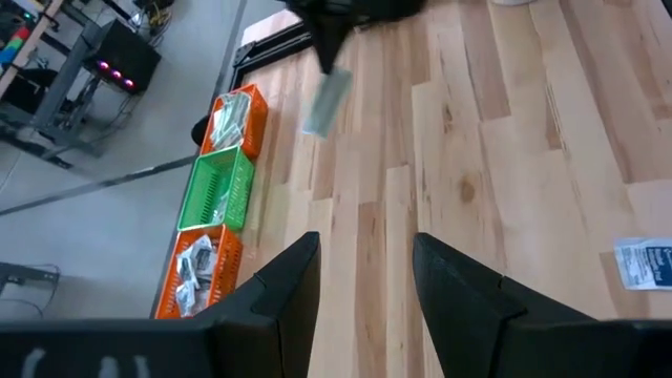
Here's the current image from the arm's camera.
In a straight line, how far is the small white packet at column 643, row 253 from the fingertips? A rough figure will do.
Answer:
around 35 centimeters
